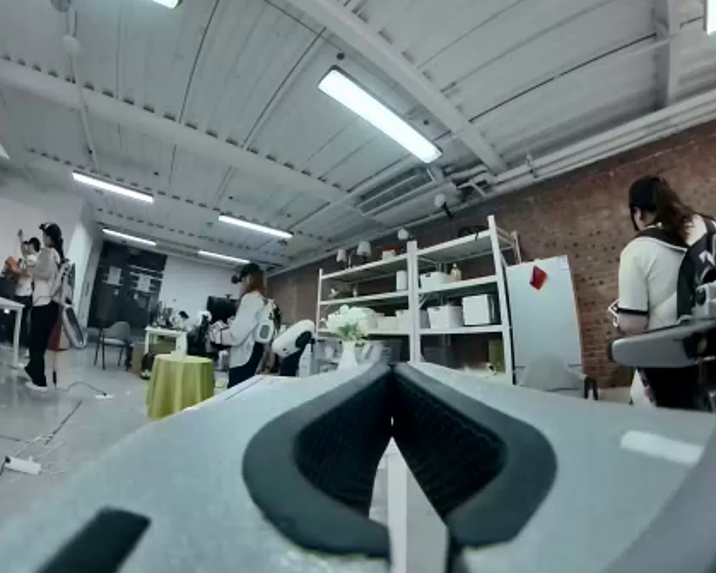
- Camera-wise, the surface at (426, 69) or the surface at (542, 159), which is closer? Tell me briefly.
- The surface at (426, 69) is in front.
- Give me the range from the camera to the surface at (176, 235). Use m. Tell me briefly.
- Approximately 5.06 m.
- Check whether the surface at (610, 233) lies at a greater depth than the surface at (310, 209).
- No.
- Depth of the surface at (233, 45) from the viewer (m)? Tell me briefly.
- That's 1.36 m.
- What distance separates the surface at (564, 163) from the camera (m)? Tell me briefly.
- Roughly 1.89 m.
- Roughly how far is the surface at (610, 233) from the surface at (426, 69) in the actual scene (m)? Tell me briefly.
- That's roughly 2.28 m.
